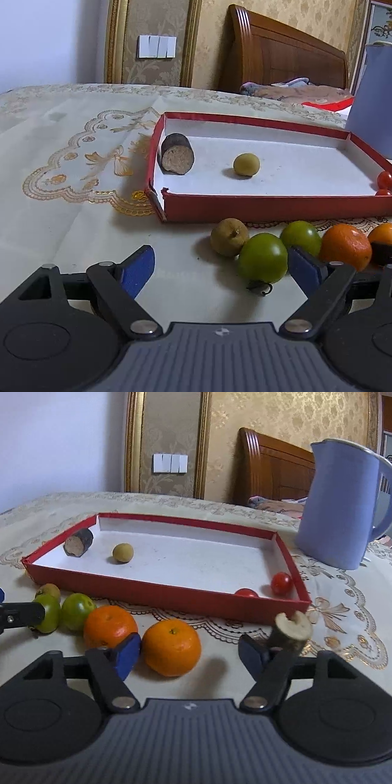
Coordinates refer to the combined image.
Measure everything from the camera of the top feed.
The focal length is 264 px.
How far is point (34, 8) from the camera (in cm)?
54.8
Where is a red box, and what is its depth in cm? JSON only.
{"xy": [280, 203], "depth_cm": 21.3}
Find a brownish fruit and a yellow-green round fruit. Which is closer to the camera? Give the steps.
Brownish fruit: at (229, 236), depth ≈ 18.0 cm
Yellow-green round fruit: at (246, 164), depth ≈ 28.5 cm
Compare the depths: 18.0 < 28.5
Answer: brownish fruit
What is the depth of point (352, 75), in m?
2.683
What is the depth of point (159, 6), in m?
0.819
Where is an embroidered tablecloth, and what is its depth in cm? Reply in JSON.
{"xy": [48, 170], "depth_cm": 24.8}
